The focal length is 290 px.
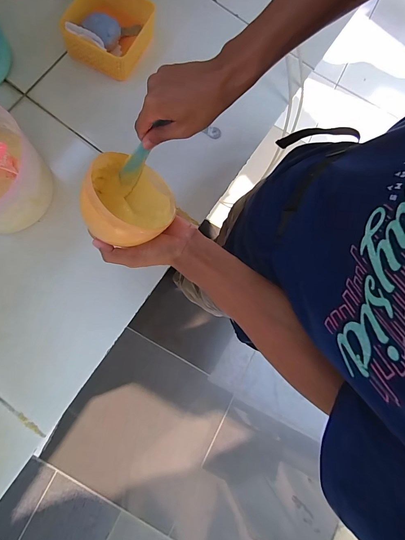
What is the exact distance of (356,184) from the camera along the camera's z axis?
0.29m

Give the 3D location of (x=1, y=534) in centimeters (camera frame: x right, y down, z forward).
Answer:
(-78.4, 97.7, 120.5)

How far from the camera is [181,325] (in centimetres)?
134.8

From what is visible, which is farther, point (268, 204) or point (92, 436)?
point (92, 436)

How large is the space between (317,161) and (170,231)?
21.3 centimetres

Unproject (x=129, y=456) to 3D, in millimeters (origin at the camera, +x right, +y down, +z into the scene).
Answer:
(-321, 730, 1313)

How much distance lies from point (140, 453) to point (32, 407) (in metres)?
1.02

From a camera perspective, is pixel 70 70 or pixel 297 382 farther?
pixel 70 70

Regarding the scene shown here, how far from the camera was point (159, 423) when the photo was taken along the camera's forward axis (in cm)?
133.6

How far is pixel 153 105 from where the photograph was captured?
0.28 metres

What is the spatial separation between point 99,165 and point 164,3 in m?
0.44

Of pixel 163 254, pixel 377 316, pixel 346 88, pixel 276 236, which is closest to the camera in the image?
pixel 377 316

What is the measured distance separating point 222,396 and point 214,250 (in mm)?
1141

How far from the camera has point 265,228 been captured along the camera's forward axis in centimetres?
40.6

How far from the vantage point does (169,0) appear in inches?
19.03

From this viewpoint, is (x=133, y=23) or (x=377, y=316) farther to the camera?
(x=133, y=23)

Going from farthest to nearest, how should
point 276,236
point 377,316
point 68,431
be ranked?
point 68,431 → point 276,236 → point 377,316

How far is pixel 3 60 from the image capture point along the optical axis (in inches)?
15.52

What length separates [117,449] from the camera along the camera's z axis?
129.5 cm

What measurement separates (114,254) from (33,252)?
213 millimetres

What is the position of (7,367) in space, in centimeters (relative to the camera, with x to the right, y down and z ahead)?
(-30.7, 14.7, 44.2)

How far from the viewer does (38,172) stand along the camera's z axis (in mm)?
372

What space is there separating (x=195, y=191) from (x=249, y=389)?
3.589 ft
